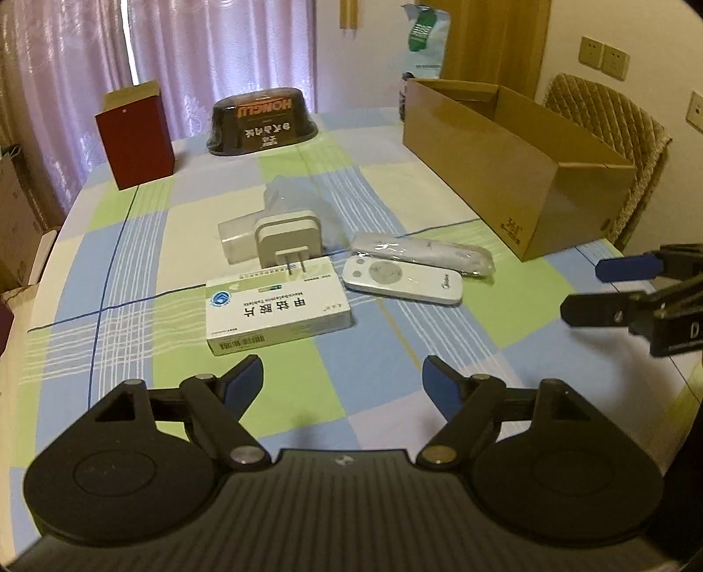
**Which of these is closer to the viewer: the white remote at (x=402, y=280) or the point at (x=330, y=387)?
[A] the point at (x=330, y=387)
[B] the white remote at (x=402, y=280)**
[A] the point at (x=330, y=387)

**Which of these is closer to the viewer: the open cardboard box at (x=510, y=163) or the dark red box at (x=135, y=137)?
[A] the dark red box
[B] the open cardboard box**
[B] the open cardboard box

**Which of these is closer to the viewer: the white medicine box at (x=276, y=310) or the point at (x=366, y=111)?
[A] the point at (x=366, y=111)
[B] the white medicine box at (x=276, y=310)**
[B] the white medicine box at (x=276, y=310)

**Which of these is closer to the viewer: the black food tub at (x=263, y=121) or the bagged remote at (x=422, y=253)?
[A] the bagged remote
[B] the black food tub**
[A] the bagged remote

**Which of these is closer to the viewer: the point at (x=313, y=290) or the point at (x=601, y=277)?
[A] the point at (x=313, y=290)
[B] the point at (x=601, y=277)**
[B] the point at (x=601, y=277)

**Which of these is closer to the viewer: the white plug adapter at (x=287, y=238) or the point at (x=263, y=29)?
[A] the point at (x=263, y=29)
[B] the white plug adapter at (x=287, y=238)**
[B] the white plug adapter at (x=287, y=238)

